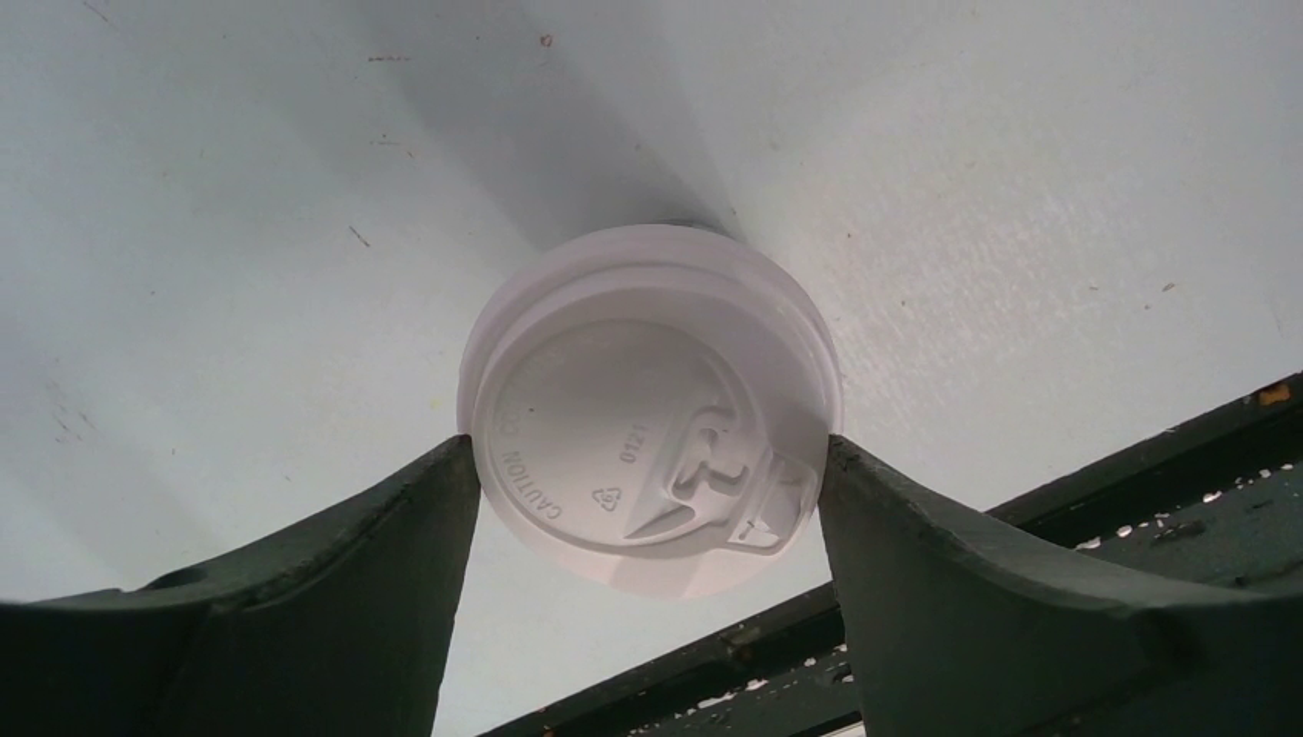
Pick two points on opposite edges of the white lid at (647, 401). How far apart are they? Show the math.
Real size ≈ 8.4 cm
Edges: (594, 577), (700, 231)
Apparent size = √((700 - 594)² + (577 - 231)²) = 362 px
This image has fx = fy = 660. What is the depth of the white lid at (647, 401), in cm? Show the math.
Depth = focal length · real size / apparent size = 660 · 8.4 / 362 = 15.3 cm
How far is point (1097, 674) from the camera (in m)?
0.06
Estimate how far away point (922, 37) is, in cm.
21.2
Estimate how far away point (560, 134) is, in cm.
23.6
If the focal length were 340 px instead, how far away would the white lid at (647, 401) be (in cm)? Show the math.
Depth = focal length · real size / apparent size = 340 · 8.4 / 362 = 7.9 cm
